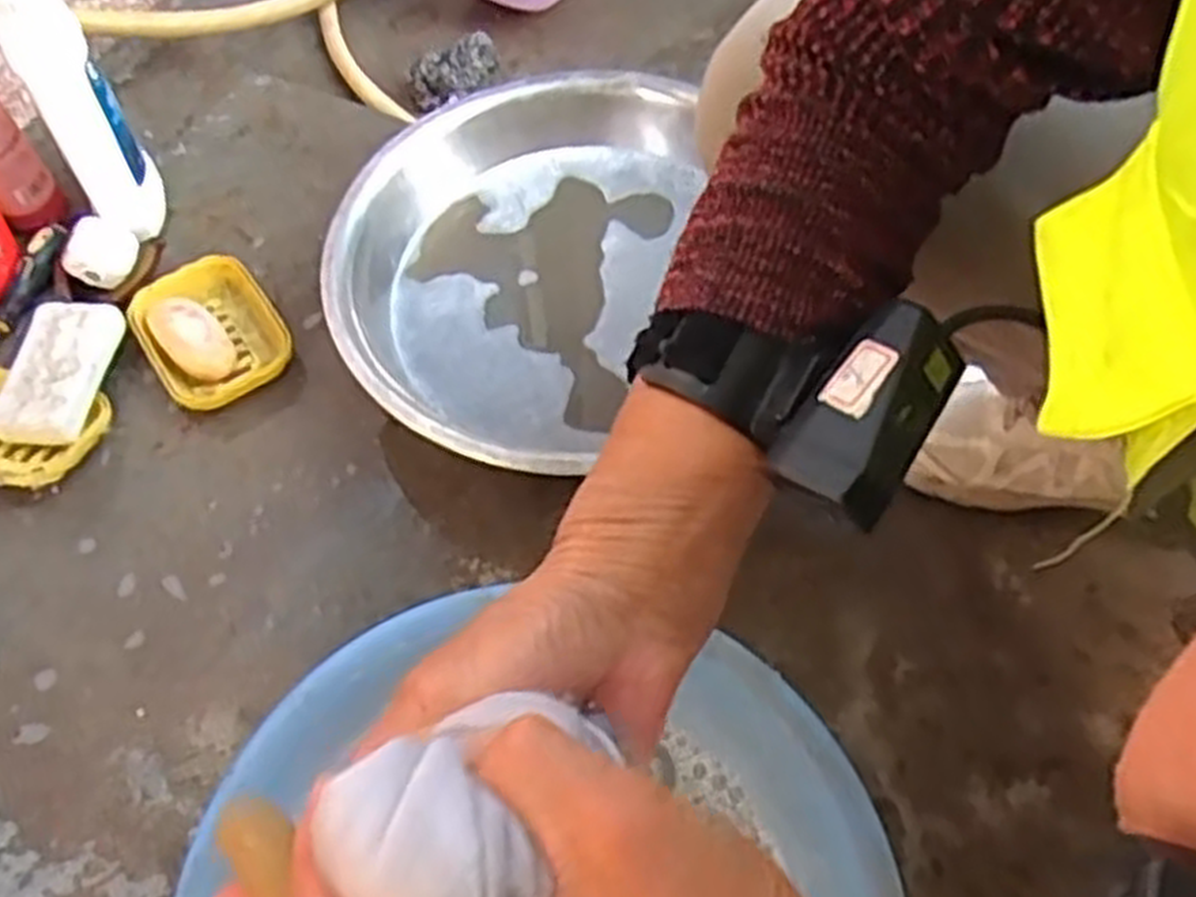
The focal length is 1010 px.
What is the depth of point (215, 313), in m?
0.722
